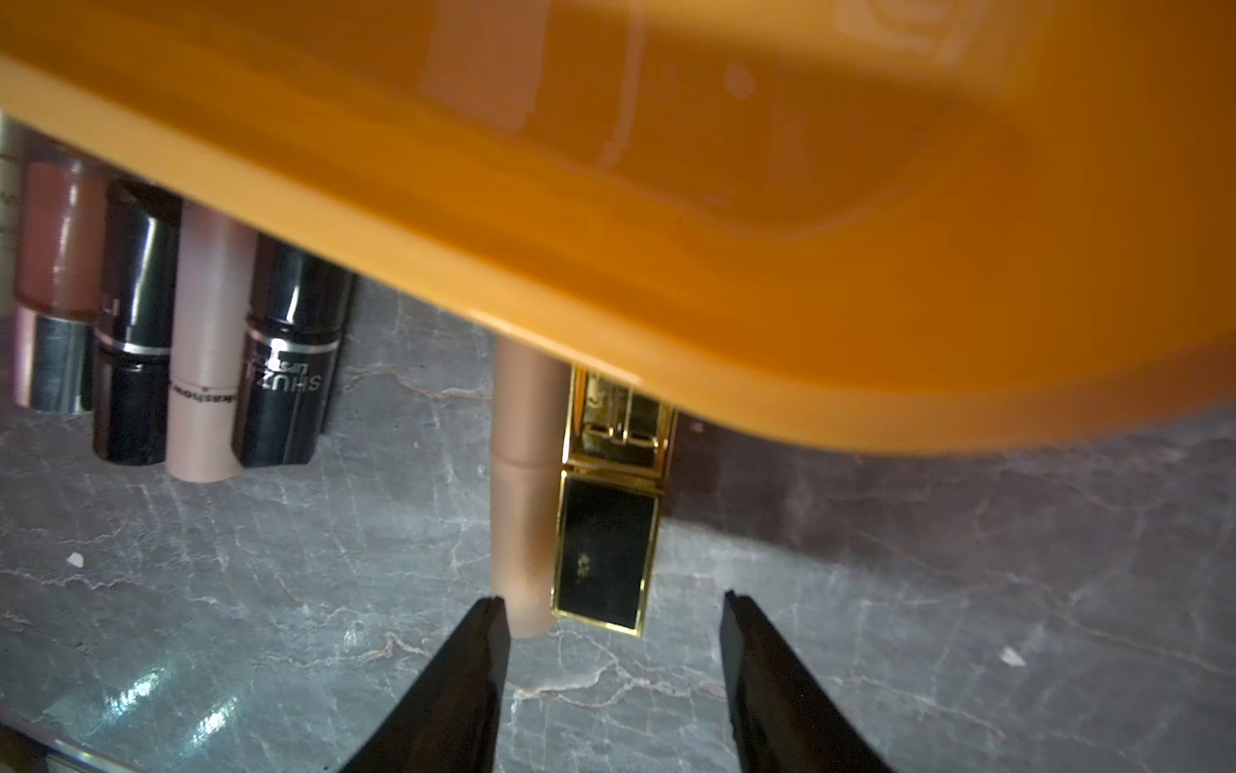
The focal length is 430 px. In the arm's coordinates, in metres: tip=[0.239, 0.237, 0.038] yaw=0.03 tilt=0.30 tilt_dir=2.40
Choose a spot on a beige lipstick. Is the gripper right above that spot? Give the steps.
Beige lipstick: pixel (525, 482)
Going straight down, the gripper lands at: (618, 602)
Error right in the image ≈ -0.023 m
Error up in the image ≈ 0.025 m
Image right, in the arm's axes = (cos(yaw), sin(yaw)) = (cos(0.03), sin(0.03)) = (1.000, 0.030)
Image up, in the arm's axes = (-sin(yaw), cos(yaw)) = (-0.030, 1.000)
Move = error right × image right + error up × image up = -0.023 × (1.000, 0.030) + 0.025 × (-0.030, 1.000) = (-0.024, 0.024) m
Goal = tip + move = (0.239, 0.237) + (-0.024, 0.024) = (0.215, 0.261) m
Distance to move = √((-0.024)² + 0.024²) = 0.034 m
Lined up (within 0.02 m)? 0.034 ≥ 0.02, so no
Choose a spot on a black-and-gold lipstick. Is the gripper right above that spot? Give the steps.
Black-and-gold lipstick: pixel (606, 548)
Going straight down, the gripper lands at: (618, 602)
Error right in the image ≈ -0.004 m
Error up in the image ≈ 0.013 m
Image right, in the arm's axes = (cos(yaw), sin(yaw)) = (cos(0.03), sin(0.03)) = (1.000, 0.030)
Image up, in the arm's axes = (-sin(yaw), cos(yaw)) = (-0.030, 1.000)
Move = error right × image right + error up × image up = -0.004 × (1.000, 0.030) + 0.013 × (-0.030, 1.000) = (-0.004, 0.013) m
Goal = tip + move = (0.239, 0.237) + (-0.004, 0.013) = (0.235, 0.250) m
Distance to move = √((-0.004)² + 0.013²) = 0.014 m
Lined up (within 0.02 m)? 0.014 < 0.02, so yes
